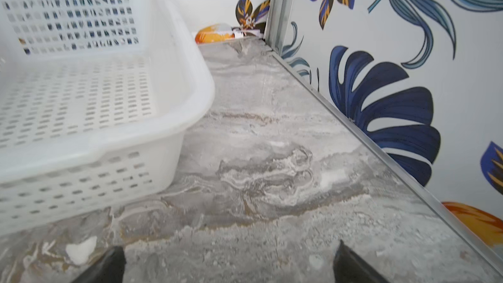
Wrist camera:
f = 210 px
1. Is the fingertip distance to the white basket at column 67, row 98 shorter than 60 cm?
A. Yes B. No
A.
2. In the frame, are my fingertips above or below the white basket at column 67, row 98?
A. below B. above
A.
